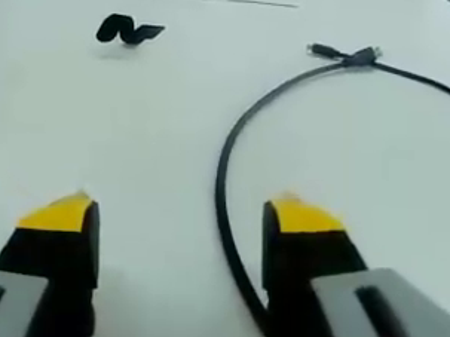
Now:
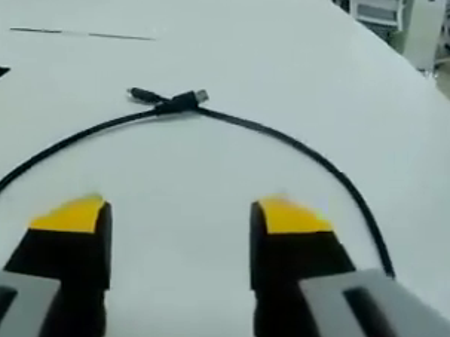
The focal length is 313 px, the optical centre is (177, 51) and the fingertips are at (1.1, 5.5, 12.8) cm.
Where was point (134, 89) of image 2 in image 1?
[315, 46]
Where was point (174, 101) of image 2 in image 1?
[357, 56]
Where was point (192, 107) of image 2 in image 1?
[370, 62]
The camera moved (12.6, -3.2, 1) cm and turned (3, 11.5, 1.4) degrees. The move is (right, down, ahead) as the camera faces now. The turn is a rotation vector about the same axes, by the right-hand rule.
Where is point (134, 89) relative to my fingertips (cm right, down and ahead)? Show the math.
Match in image 1: (315, 46)
Lens distortion: too large to triangulate
Depth ~ 32.3 cm
Right of the camera ~ -4.5 cm
Down from the camera ~ 4.1 cm
Offset = (right, down, depth) - fingertips = (-4.5, 4.1, 32.3) - (1.1, 5.5, 12.8) = (-5.6, -1.4, 19.5) cm
Is that point where the fingertips would close? no
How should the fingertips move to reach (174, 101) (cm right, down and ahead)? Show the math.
Match in image 1: (357, 56)
Lens distortion: too large to triangulate
Depth ~ 29.7 cm
Right of the camera ~ -0.3 cm
Down from the camera ~ 4.9 cm
Offset = (right, down, depth) - fingertips = (-0.3, 4.9, 29.7) - (1.1, 5.5, 12.8) = (-1.4, -0.6, 16.9) cm
Is that point where the fingertips would close? no
